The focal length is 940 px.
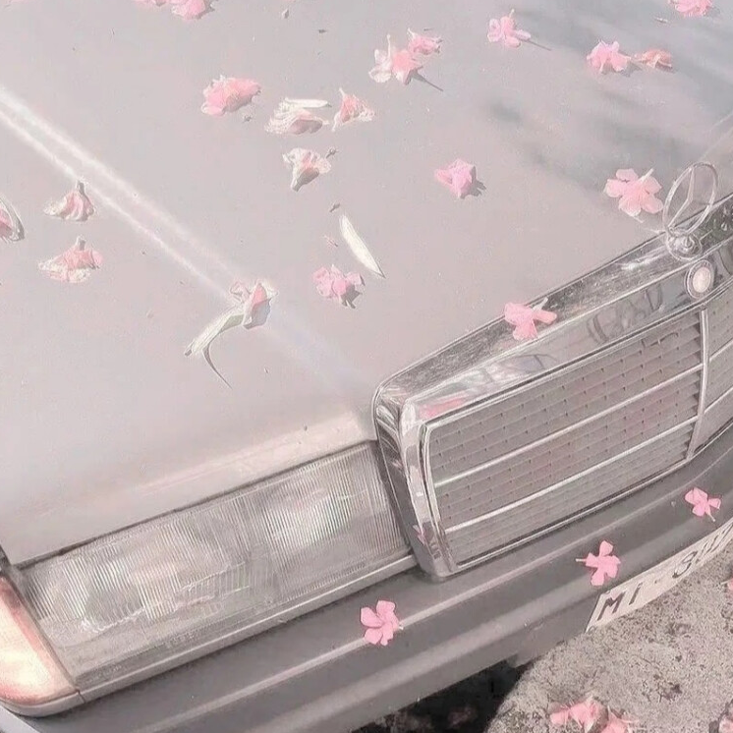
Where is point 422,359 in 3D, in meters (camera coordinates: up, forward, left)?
(0.01, 1.44, -0.09)

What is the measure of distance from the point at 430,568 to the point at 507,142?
2.44 ft

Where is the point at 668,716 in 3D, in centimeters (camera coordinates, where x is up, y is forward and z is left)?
(-84, 224, -72)

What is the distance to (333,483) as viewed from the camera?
1.44m

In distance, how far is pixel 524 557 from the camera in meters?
1.62

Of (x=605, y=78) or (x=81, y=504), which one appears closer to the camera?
(x=81, y=504)

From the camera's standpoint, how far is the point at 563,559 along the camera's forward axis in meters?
1.66

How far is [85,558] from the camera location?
1.32 metres

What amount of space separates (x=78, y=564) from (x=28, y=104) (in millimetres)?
834

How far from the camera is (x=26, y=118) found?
164cm

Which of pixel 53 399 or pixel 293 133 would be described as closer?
pixel 53 399

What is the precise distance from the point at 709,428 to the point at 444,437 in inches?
24.1

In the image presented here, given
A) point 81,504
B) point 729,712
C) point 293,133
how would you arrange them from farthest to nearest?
point 729,712 → point 293,133 → point 81,504

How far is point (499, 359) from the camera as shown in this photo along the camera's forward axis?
1.44m

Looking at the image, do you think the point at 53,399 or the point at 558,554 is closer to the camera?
the point at 53,399

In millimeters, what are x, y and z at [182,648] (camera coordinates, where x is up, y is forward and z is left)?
(-441, 1455, 288)

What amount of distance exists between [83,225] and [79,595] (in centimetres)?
60

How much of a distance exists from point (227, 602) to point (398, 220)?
67 centimetres

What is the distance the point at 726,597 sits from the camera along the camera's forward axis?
2.45 metres

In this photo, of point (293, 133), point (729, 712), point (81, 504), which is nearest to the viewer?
point (81, 504)

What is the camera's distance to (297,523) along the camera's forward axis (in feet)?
4.72

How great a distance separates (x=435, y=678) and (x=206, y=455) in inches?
23.5

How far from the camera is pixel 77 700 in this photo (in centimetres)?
142
